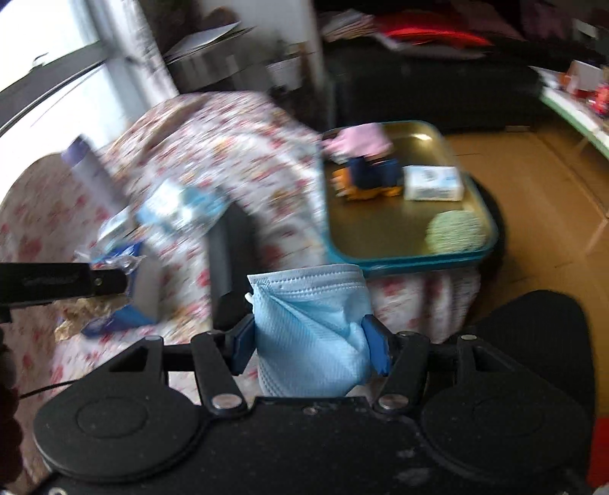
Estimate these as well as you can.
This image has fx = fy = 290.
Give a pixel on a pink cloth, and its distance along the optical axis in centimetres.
(x=362, y=138), 39.9 centimetres
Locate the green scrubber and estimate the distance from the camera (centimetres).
(x=456, y=228), 27.1 centimetres
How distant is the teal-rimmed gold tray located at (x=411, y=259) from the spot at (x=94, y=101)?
176.8 centimetres
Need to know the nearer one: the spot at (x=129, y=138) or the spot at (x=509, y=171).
the spot at (x=129, y=138)
